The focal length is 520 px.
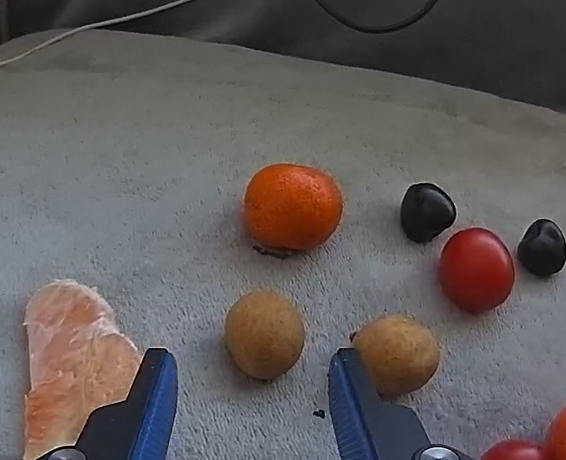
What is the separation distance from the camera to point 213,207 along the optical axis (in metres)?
0.207

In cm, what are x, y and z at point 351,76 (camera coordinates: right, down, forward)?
(4.1, -9.0, 29.5)

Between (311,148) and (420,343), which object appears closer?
(420,343)

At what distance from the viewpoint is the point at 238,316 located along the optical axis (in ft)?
0.511

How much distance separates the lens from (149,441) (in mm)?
86

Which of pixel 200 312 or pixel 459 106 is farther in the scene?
pixel 459 106

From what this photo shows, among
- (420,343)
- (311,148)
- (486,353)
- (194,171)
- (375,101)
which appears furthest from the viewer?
(375,101)

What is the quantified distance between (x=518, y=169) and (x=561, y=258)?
0.239ft

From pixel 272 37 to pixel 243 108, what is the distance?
8.5 cm

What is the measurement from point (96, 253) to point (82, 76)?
0.123 meters

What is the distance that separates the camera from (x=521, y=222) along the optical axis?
0.764ft

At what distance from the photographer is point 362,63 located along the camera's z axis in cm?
32.7

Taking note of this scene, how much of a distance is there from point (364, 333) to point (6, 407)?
0.374 feet

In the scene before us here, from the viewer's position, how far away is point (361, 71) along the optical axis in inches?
11.91

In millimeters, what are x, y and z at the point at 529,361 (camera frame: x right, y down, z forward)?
(96, 50, 180)

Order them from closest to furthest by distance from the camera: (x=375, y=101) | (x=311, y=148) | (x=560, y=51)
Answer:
(x=311, y=148) → (x=375, y=101) → (x=560, y=51)

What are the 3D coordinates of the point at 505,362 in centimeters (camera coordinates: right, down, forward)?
(8.5, 4.9, 17.8)

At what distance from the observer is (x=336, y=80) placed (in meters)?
0.289

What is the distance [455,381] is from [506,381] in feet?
0.071

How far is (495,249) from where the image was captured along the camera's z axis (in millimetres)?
187

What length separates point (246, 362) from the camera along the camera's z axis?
153 millimetres

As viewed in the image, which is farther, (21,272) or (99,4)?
(99,4)

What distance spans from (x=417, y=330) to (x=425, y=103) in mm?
175
